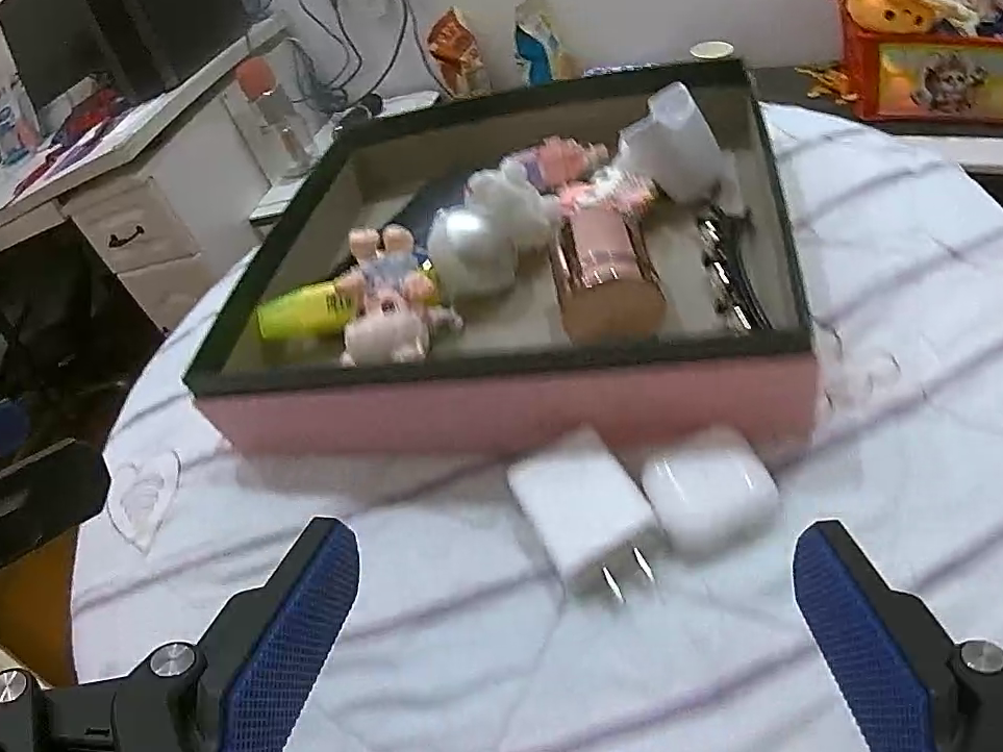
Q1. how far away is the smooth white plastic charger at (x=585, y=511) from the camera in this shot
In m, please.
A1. approx. 0.224 m

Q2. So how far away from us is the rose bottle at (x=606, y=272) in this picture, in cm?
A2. approx. 26.1 cm

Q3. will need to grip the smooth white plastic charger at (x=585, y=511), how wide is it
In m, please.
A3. approx. 0.040 m

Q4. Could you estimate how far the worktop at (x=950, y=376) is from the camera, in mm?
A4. approx. 239 mm

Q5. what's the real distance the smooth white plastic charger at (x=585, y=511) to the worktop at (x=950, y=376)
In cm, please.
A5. approx. 16.3 cm

